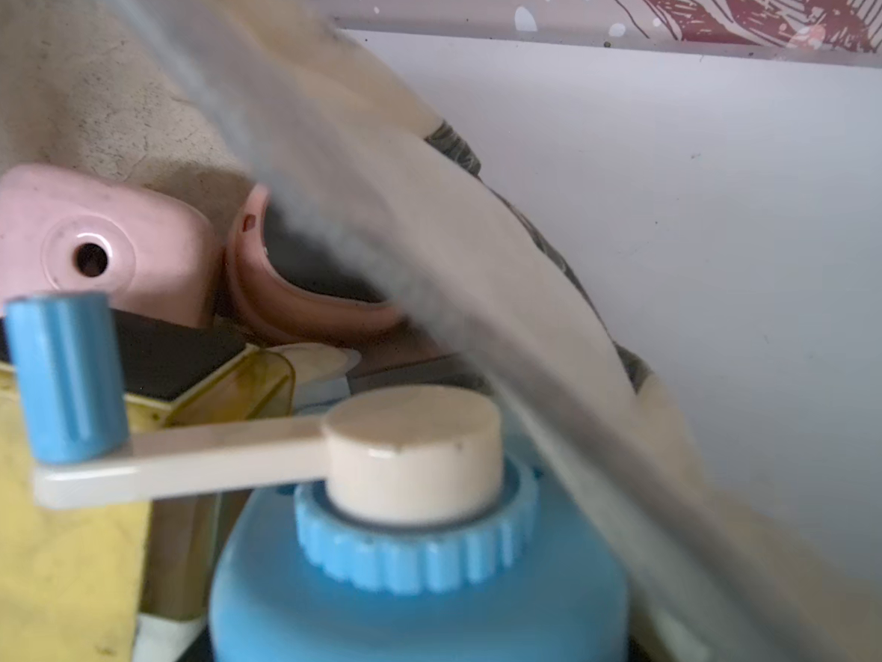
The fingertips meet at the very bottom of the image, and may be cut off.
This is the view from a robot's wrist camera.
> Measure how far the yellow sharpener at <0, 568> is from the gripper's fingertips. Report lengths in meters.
0.075
